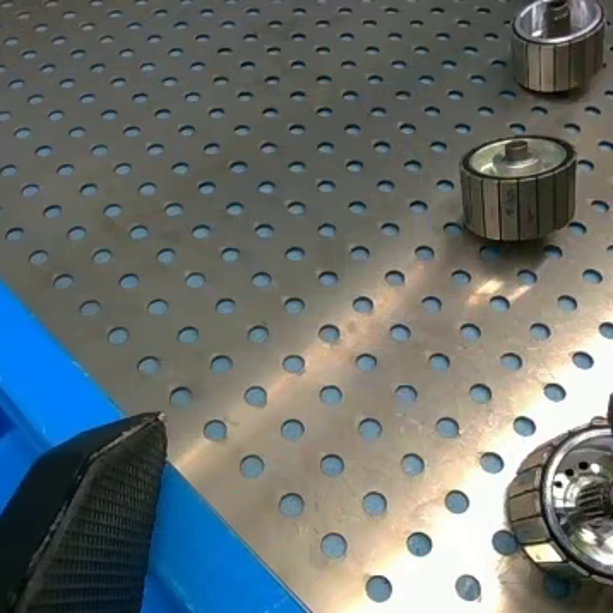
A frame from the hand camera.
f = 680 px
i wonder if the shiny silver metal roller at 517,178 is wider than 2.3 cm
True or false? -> True
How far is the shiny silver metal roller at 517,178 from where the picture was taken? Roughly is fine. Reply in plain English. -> Along the camera's viewing axis, the shiny silver metal roller at 517,178 is 9 in out.
